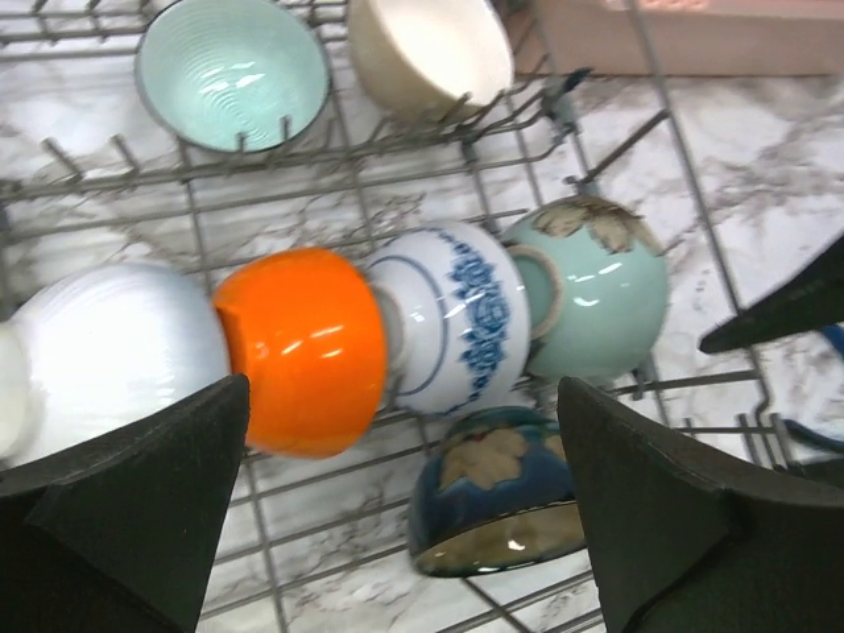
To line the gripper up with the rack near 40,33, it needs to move 26.7cm to the left.
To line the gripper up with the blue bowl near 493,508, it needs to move 3.7cm to the right.
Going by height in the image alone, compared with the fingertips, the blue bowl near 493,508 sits lower.
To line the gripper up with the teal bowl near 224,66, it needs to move 12.6cm to the left.
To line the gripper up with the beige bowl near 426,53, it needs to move 0.7cm to the right.
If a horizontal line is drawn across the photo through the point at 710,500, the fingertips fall above it.
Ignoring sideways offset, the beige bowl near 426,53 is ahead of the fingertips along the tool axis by 24.0cm.
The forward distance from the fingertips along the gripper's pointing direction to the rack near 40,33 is 31.0cm.
